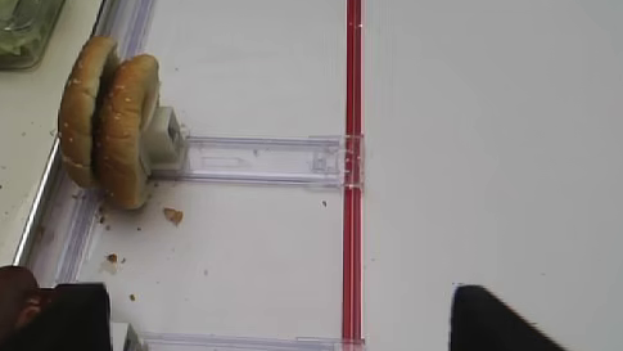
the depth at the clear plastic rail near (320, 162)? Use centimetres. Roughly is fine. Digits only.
40
